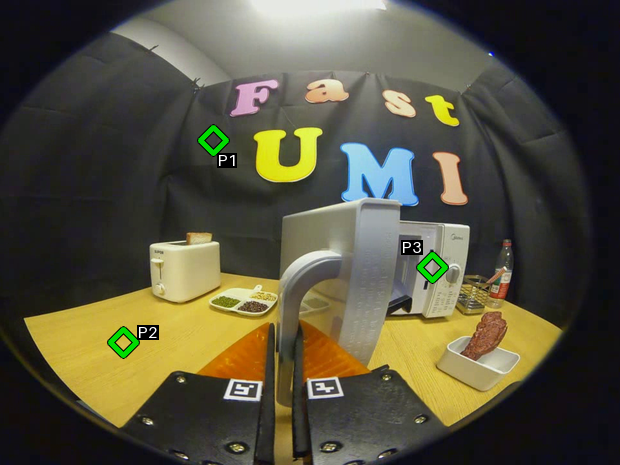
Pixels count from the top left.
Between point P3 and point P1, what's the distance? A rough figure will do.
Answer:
About 111 centimeters apart.
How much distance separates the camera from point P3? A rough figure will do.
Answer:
Approximately 40 centimeters.
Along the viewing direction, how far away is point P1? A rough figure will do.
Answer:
91 centimeters or so.
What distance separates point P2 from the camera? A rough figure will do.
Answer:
That's 21 centimeters.
